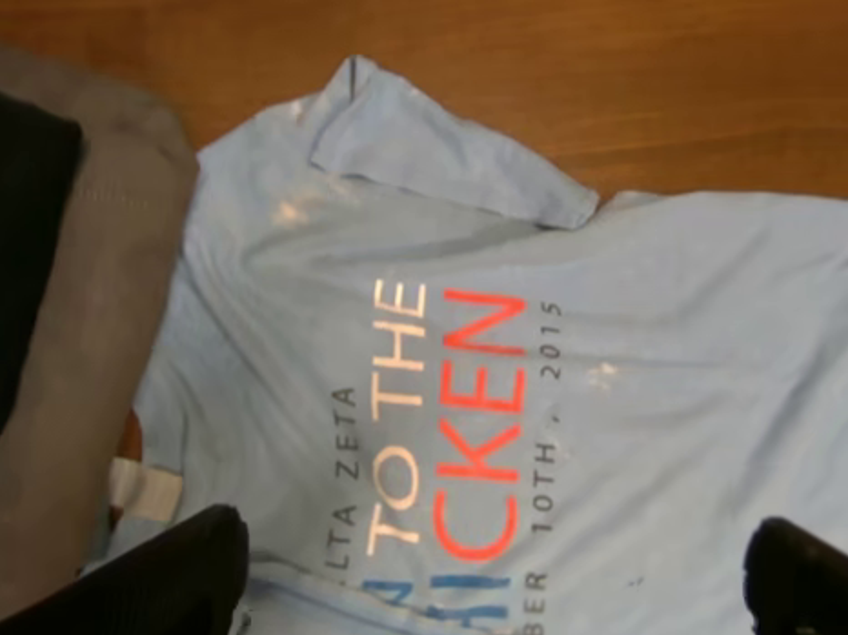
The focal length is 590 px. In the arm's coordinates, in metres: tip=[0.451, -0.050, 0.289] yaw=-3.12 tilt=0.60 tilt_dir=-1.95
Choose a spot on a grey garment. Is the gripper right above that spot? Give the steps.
Grey garment: pixel (22, 548)
Where the gripper would land: (378, 421)
Gap right in the image ≈ -0.169 m
Gap up in the image ≈ -0.055 m
Image right, in the arm's axes = (cos(yaw), sin(yaw)) = (cos(-3.12), sin(-3.12)) = (-1.000, -0.022)
Image up, in the arm's axes = (-sin(yaw), cos(yaw)) = (0.022, -1.000)
Move = gap right × image right + gap up × image up = -0.169 × (-1.000, -0.022) + (-0.055) × (0.022, -1.000) = (0.168, 0.059) m
Target = tip + move = (0.451, -0.050) + (0.168, 0.059) = (0.619, 0.009) m
Length of the move = √(0.168² + 0.059²) = 0.178 m
Lined up (within 0.02 m)? 0.178 ≥ 0.02, so no
